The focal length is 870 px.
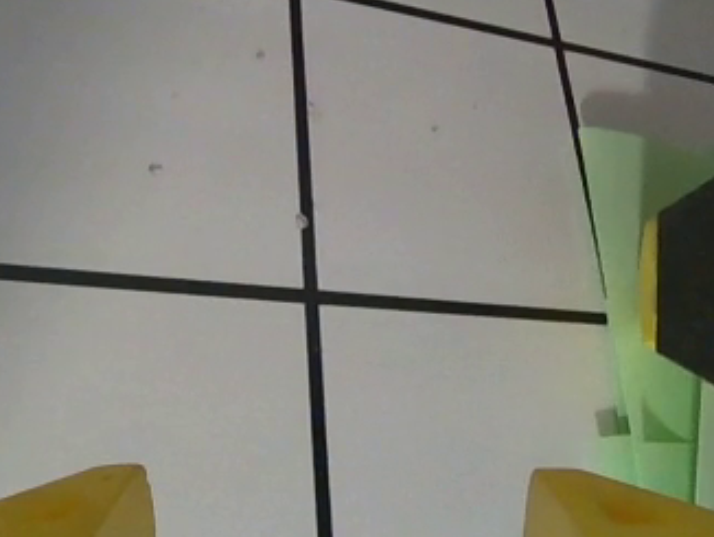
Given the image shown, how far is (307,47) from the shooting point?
253 mm

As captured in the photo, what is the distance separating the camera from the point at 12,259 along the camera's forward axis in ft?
0.639

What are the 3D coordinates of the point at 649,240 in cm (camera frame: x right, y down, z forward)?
(7.7, -0.8, 23.1)

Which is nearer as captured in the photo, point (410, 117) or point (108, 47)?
point (108, 47)

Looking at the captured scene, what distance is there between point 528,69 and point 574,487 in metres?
0.225

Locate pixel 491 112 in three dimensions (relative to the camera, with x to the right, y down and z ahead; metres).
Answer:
(0.043, -0.050, 0.276)

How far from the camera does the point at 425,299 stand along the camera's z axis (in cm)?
24.0

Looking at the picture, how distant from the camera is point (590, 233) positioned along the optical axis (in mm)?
276

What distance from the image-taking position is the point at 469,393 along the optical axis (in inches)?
9.30

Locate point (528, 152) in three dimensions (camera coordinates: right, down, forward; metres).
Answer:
(0.055, -0.037, 0.277)

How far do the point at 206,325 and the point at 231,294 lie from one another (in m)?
0.010

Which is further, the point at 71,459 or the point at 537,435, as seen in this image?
the point at 537,435

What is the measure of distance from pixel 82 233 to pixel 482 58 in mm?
146

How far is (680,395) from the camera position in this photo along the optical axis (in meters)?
0.267

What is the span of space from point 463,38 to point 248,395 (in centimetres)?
14.2

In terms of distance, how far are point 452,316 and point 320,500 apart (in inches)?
2.51

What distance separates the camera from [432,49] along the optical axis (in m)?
0.274

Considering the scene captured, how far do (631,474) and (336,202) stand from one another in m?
0.112

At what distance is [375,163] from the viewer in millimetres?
249

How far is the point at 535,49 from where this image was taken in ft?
0.969

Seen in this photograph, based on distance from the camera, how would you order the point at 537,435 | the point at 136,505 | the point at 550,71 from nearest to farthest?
the point at 136,505, the point at 537,435, the point at 550,71

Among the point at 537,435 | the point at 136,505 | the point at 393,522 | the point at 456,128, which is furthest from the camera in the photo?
the point at 456,128
